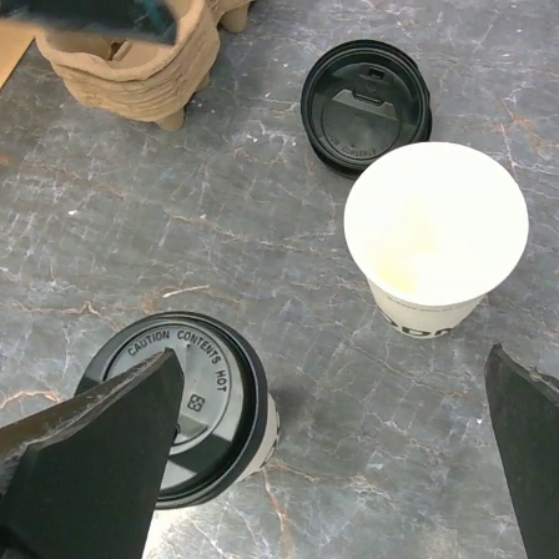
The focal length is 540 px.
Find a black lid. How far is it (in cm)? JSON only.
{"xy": [364, 96], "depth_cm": 40.6}
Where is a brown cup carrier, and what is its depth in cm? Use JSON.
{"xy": [129, 77], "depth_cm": 35.0}
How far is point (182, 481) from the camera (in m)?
0.225
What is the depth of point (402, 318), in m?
0.310
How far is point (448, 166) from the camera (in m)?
0.273
